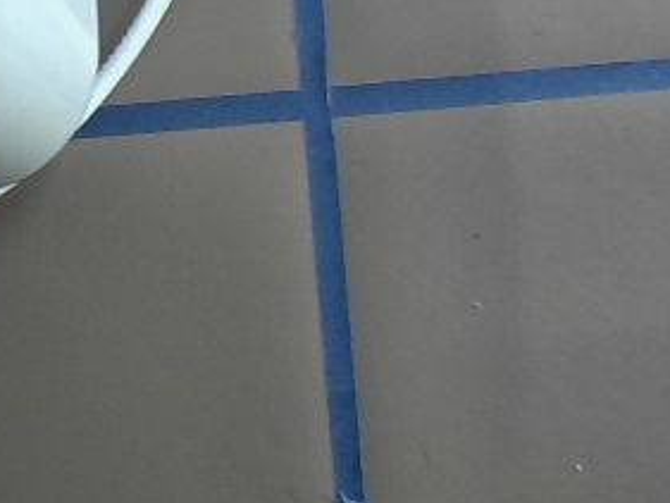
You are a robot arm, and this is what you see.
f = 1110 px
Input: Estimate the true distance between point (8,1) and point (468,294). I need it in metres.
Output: Approximately 0.182 metres.
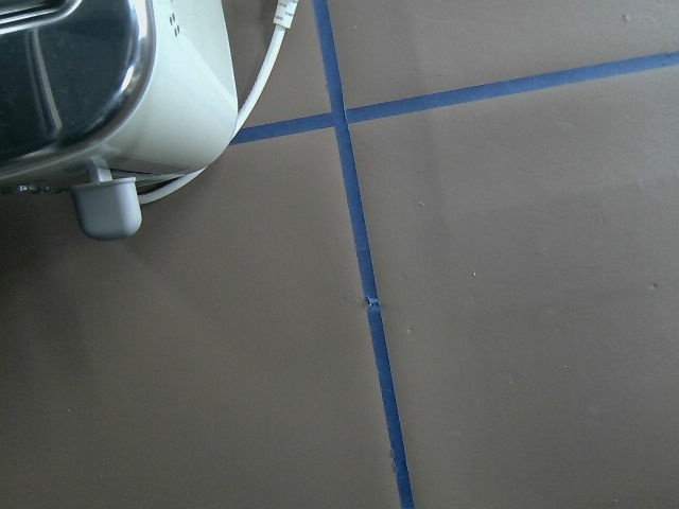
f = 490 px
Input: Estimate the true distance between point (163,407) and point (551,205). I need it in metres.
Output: Approximately 0.321 metres.
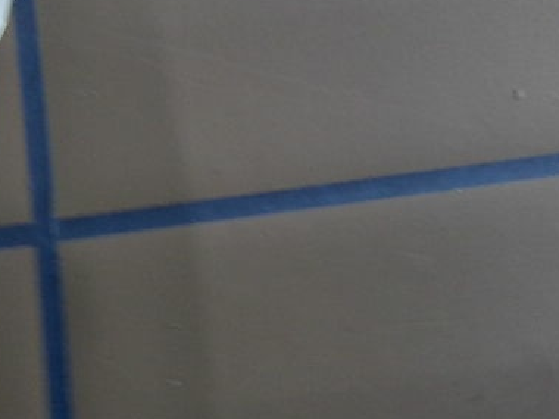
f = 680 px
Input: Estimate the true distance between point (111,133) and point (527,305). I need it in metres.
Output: Approximately 0.192 metres.
